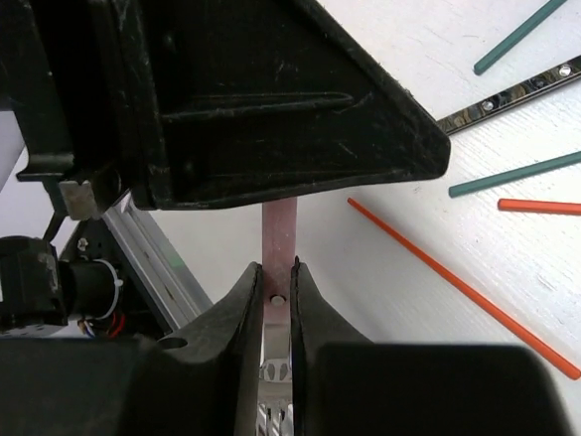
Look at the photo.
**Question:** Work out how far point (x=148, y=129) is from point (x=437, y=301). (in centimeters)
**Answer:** 24.0 centimetres

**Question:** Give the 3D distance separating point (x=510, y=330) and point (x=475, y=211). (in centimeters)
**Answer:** 8.1 centimetres

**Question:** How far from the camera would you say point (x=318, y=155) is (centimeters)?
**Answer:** 10.9 centimetres

